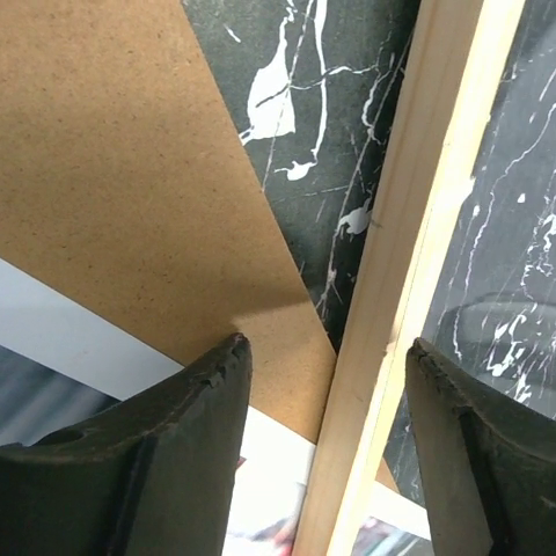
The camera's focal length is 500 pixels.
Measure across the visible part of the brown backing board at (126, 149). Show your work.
Actual size ≈ 6.1 cm
Endpoints: (48, 283), (194, 36)
Apparent size = √((194 − 48)² + (283 − 36)²) = 287 px
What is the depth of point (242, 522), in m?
0.19
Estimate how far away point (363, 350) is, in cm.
16.3
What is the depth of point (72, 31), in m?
0.09
